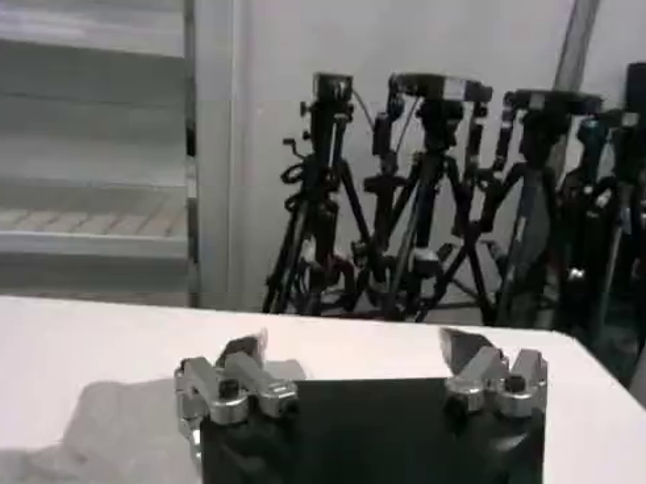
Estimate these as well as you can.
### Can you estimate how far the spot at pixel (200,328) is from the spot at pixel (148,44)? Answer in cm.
54.8

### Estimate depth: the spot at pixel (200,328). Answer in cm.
45.1

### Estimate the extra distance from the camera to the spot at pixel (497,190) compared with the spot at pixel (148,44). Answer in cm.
37.9

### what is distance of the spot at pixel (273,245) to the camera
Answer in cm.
146.6

